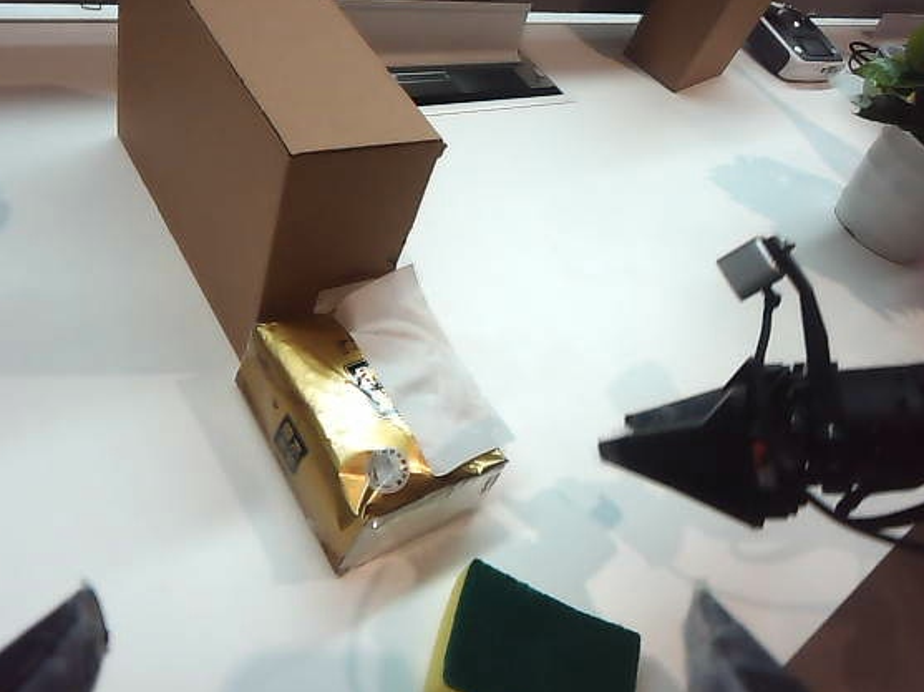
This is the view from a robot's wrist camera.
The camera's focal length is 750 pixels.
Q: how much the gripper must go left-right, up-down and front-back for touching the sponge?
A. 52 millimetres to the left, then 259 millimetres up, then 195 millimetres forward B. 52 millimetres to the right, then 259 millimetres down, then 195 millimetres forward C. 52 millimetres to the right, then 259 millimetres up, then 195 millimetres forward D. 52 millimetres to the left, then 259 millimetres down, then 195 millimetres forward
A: B
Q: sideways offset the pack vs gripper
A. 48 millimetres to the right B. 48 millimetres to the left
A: B
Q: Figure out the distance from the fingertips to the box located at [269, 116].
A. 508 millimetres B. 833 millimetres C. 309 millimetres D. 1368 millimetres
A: C
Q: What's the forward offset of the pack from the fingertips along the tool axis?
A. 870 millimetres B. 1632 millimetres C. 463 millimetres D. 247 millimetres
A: D
